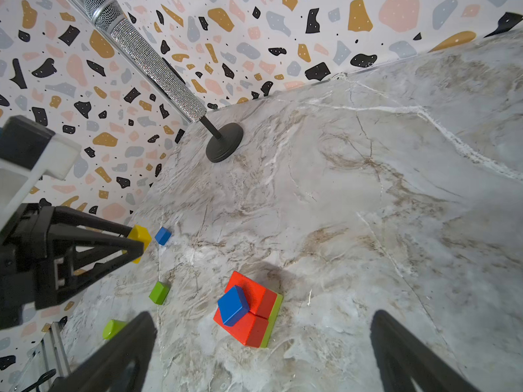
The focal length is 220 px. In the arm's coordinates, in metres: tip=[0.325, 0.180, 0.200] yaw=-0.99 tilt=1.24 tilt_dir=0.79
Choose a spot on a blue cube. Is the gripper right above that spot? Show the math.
Blue cube: at (234, 305)
Where the gripper would land: (362, 363)
Gap right in the image ~ -0.114 m
Gap up in the image ~ 0.053 m
Image right, in the arm's axes = (cos(yaw), sin(yaw)) = (cos(-0.99), sin(-0.99)) = (0.549, -0.836)
Image up, in the arm's axes = (-sin(yaw), cos(yaw)) = (0.836, 0.549)
Move = gap right * image right + gap up * image up = -0.114 * (0.549, -0.836) + 0.053 * (0.836, 0.549) = (-0.018, 0.124) m
Target = tip + move = (0.325, 0.180) + (-0.018, 0.124) = (0.307, 0.304) m
Distance to move = sqrt((-0.018)**2 + 0.124**2) = 0.125 m
Lined up (within 0.02 m)? 0.125 >= 0.02, so no
